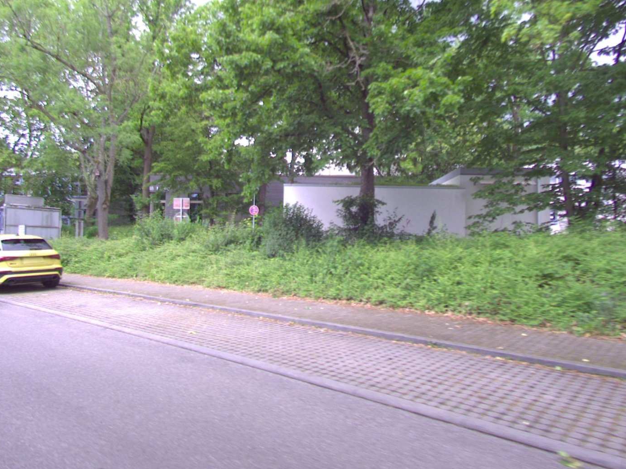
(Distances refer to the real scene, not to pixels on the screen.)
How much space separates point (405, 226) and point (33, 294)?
1135 centimetres

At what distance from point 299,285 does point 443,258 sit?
3.16 m

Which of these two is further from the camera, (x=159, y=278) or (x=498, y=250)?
(x=159, y=278)

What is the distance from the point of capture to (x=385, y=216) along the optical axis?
1602cm

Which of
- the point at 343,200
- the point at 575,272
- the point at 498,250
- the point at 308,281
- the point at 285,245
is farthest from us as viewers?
the point at 343,200

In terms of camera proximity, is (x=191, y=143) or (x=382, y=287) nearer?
(x=382, y=287)

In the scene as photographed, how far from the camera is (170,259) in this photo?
13705mm

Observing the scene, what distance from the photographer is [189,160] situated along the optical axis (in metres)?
29.9

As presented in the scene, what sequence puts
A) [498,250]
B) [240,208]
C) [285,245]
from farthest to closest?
[240,208], [285,245], [498,250]

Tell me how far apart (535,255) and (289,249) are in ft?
20.4

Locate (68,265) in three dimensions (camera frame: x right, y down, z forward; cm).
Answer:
(-851, 104, 1558)

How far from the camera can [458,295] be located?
25.8ft

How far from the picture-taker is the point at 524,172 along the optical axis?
14.2 meters

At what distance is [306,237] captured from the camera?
13.1 m

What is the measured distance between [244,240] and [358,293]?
5.75 meters

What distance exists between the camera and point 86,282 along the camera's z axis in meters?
12.7

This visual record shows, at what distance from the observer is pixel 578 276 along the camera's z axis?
7365 millimetres

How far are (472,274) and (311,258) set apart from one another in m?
3.90

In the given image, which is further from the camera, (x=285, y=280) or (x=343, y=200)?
(x=343, y=200)

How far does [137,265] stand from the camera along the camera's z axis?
46.3ft

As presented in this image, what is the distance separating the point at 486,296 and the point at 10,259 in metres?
10.6

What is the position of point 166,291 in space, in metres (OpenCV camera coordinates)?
(-3.54, 1.33, 10.85)

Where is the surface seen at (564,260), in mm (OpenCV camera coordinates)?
(4038, 409, 7292)
